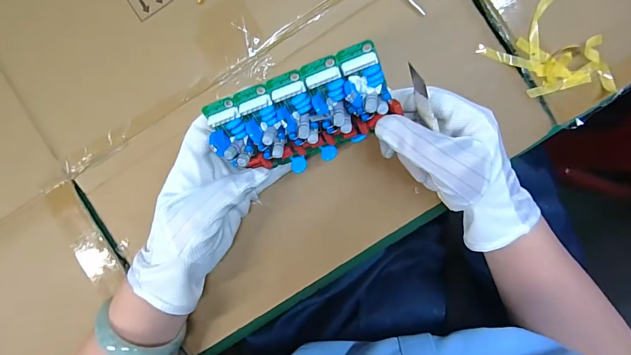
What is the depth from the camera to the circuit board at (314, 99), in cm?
26.3
